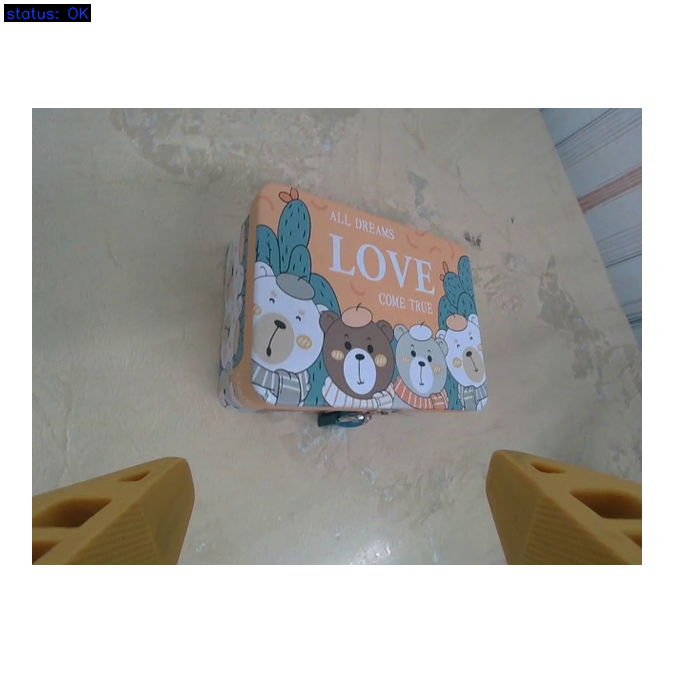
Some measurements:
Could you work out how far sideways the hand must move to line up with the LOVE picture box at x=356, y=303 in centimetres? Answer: right: 0.9 cm
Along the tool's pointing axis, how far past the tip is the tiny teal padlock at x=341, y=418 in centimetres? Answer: 13.2 cm
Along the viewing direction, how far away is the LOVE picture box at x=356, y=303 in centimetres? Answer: 22.5 cm
